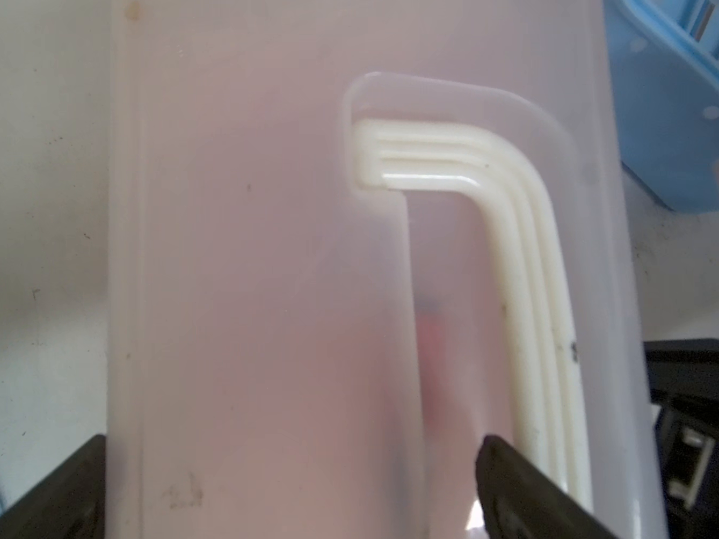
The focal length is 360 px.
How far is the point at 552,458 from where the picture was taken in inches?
4.41

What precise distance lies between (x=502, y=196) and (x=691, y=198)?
230 mm

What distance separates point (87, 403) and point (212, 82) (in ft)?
0.631

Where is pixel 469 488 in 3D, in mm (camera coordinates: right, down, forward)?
(33, 63, 123)

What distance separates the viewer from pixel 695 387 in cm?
16.3

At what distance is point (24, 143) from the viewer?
0.183 m

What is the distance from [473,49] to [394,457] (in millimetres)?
109

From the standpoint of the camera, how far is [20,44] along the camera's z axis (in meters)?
0.185

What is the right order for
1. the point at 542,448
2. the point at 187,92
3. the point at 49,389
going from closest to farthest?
the point at 187,92
the point at 542,448
the point at 49,389

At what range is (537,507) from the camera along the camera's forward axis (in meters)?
0.081

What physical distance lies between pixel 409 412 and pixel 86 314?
0.188 meters

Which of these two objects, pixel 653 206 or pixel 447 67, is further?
pixel 653 206

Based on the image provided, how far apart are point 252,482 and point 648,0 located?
0.250m

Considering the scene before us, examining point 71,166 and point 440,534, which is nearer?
point 440,534

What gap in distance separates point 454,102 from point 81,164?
0.213 meters

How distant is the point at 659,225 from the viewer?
27.5cm

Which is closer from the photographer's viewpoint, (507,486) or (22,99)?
(507,486)

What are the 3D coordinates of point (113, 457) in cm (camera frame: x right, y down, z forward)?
(-6.4, 4.6, 8.7)

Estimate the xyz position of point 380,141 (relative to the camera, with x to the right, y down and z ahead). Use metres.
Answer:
(0.005, -0.031, 0.094)

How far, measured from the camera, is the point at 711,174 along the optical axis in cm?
23.6

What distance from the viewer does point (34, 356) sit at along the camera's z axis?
17.8cm

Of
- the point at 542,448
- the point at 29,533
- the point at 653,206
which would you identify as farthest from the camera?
the point at 653,206

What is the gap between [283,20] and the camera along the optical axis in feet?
0.296
